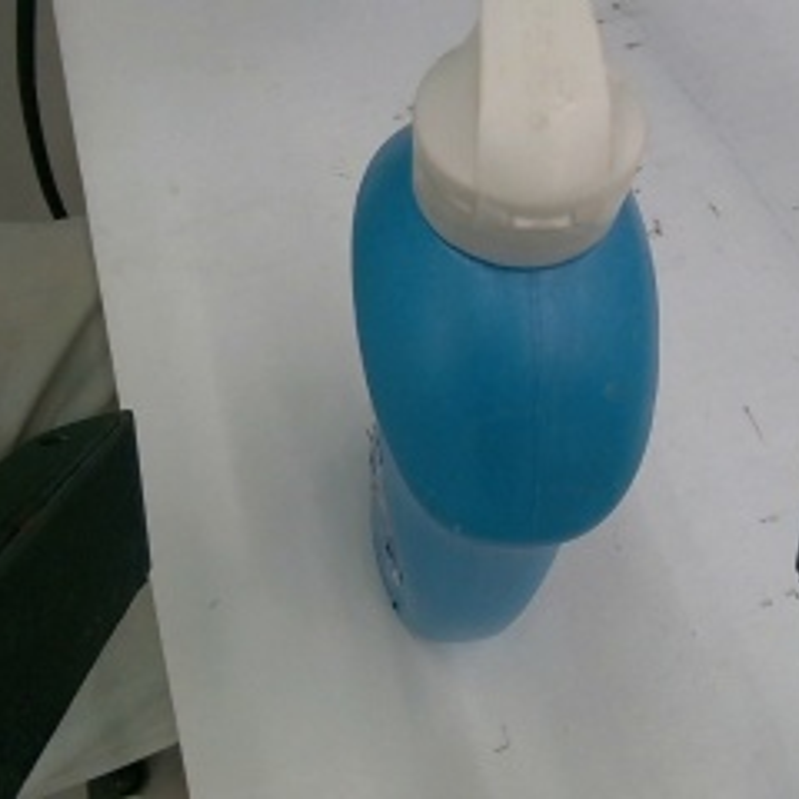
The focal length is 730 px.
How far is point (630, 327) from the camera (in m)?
0.111
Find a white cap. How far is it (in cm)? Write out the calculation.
Position in the image: (531, 128)
Edges: (414, 133), (644, 133)
Size in the image = 644 - 414 = 230 px
Actual size: about 3.1 cm
Distance = focal length * actual size / size in the image = 730 * 3.1 / 230 = 9.8 cm
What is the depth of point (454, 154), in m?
0.095
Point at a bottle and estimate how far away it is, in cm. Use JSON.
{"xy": [501, 258], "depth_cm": 10.3}
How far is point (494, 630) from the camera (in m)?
0.224
